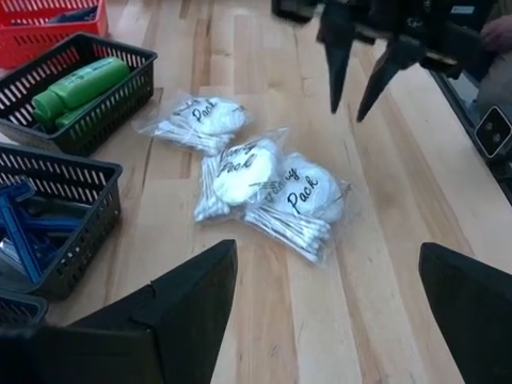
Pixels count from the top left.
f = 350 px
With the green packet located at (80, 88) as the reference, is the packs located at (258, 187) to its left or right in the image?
Right.
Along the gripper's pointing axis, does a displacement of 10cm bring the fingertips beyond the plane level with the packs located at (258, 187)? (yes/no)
No.
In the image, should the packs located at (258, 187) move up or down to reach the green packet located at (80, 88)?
Up.
